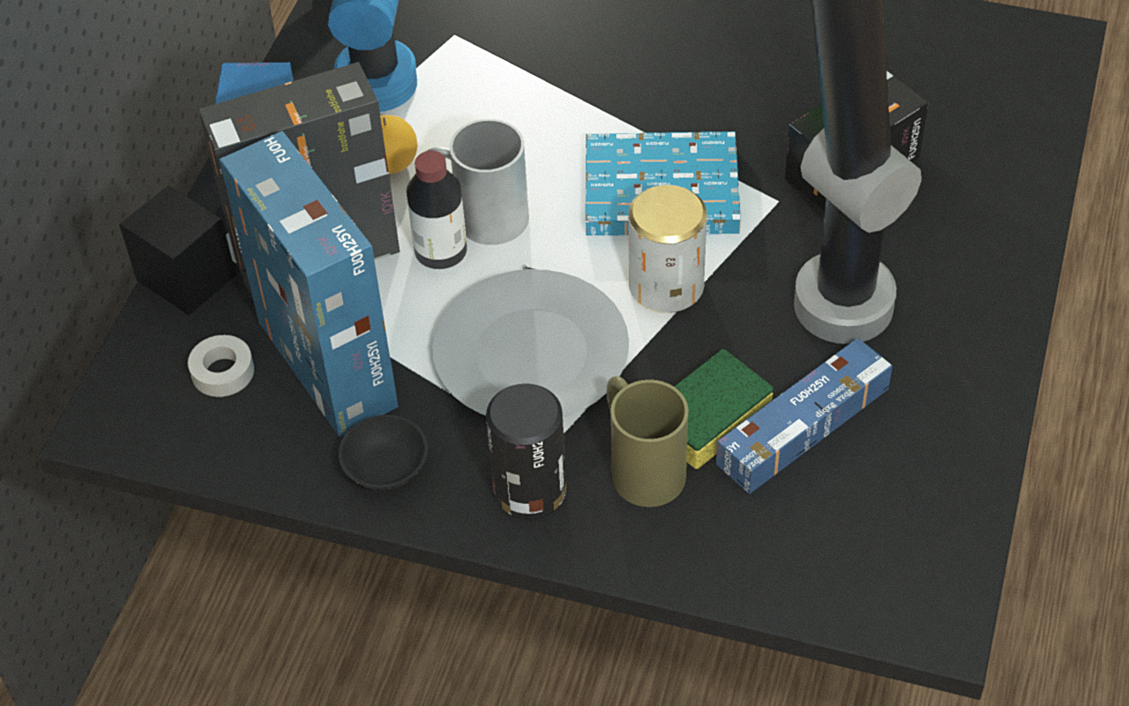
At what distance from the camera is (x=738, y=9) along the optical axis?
7.044ft

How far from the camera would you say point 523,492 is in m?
1.70

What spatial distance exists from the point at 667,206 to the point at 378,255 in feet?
1.00

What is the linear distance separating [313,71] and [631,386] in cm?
62.6

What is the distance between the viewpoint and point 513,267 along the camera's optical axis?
1.92 m

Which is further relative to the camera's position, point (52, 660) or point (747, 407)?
point (52, 660)

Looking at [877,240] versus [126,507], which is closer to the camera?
[877,240]

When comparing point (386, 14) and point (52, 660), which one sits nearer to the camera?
point (386, 14)

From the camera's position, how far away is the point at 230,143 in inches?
68.57

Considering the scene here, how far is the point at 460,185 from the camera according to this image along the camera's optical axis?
74.32 inches

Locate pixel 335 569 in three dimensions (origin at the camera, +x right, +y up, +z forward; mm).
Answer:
(-294, -278, 2476)

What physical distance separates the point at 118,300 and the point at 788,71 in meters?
0.82

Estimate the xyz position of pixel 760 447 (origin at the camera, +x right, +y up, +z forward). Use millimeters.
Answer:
(176, -85, 1728)

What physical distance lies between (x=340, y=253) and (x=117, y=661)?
0.97 m

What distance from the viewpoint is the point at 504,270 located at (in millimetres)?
1916

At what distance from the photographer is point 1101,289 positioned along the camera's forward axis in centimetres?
272.9

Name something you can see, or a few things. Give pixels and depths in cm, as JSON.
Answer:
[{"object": "sponge", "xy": [720, 402], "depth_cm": 176.4}]

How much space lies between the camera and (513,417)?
5.418ft
